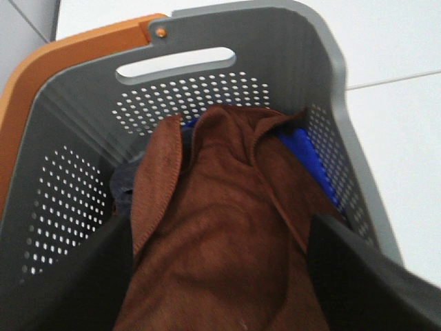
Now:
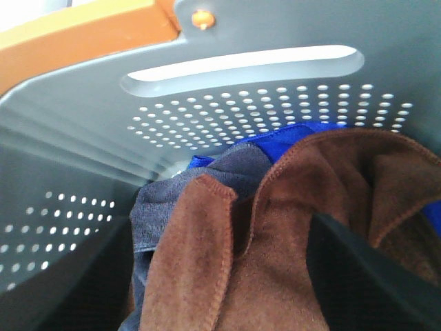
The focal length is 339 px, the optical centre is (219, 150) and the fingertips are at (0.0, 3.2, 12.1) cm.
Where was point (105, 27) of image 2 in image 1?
[113, 37]
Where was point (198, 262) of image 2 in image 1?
[164, 159]
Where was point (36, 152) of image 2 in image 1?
[61, 118]
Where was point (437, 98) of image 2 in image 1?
[275, 77]
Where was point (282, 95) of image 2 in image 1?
[203, 83]
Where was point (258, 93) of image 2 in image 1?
[190, 81]
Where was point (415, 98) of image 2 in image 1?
[267, 80]
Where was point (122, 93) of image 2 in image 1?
[114, 81]
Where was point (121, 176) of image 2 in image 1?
[104, 154]
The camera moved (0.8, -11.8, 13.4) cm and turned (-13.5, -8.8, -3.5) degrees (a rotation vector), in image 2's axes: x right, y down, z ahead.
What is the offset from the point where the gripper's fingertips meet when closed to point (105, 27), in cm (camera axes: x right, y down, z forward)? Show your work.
Match in image 1: (113, 37)
Lens distortion: small
Corrected for the turn = (113, 37) rotated by (13.5, 8.8, 3.5) degrees = (169, -61)
Shift in y = -61 - 27 = -88 px
Pixels from centre = -61 - 150 = -211 px
Depth = (focal length * move down - pixels from centre * move ahead) / shift = (339 * (-11.8) - (-211) * 13.4) / (-88) = (-4000.2 - (-2827.4)) / (-88) = -1172.8 / (-88) = 13.3 cm
Right of the camera = (x - centre x) * depth / focal length = (105 - 219) * 13.3 / 339 = -4.5 cm
Down from the camera = (y - centre y) * depth / focal length = (27 - 150) * 13.3 / 339 = -4.8 cm
Offset = (right, down, depth) - fingertips = (-4.5, -4.8, 13.3) - (0.0, 3.2, 12.1) = (-4.5, -8.0, 1.2) cm
Between the fingers? no
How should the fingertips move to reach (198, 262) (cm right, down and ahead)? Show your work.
Match in image 1: (164, 159)
Lens distortion: small
Corrected for the turn = (164, 159) rotated by (13.5, 8.8, 3.5) degrees = (218, 77)
Shift in y = 77 - 262 = -185 px
Pixels from centre = 77 - 150 = -73 px
Depth = (focal length * move down - pixels from centre * move ahead) / shift = (339 * (-11.8) - (-73) * 13.4) / (-185) = (-4000.2 - (-978.2)) / (-185) = -3022 / (-185) = 16.3 cm
Right of the camera = (x - centre x) * depth / focal length = (198 - 219) * 16.3 / 339 = -1.0 cm
Down from the camera = (y - centre y) * depth / focal length = (262 - 150) * 16.3 / 339 = 5.4 cm
Offset = (right, down, depth) - fingertips = (-1.0, 5.4, 16.3) - (0.0, 3.2, 12.1) = (-1.0, 2.2, 4.2) cm
Between the fingers? no
